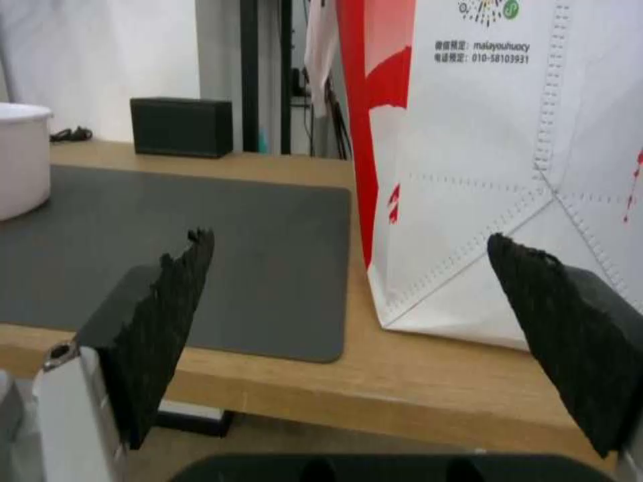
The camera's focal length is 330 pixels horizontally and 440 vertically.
What is the true length of the black box at 171,126, not its size in pixels, in meters? 0.225 metres.
